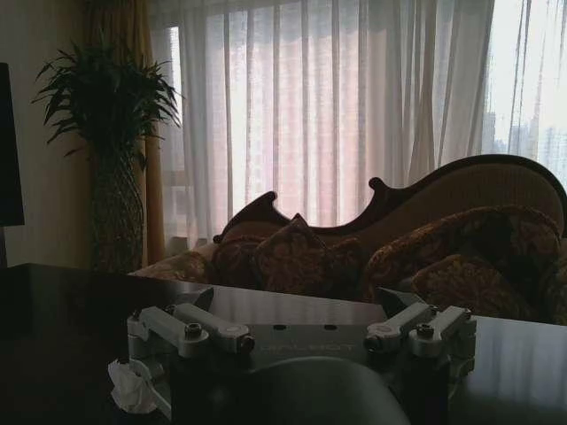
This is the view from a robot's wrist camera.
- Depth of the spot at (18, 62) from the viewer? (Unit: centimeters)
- ~220 cm
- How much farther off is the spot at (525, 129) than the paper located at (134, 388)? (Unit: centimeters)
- ~169 cm
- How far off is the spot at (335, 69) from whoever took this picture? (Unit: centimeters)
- ~224 cm
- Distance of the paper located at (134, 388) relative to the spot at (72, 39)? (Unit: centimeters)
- ~300 cm
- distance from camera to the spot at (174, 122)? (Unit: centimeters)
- ~263 cm
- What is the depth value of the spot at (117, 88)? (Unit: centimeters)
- ~170 cm
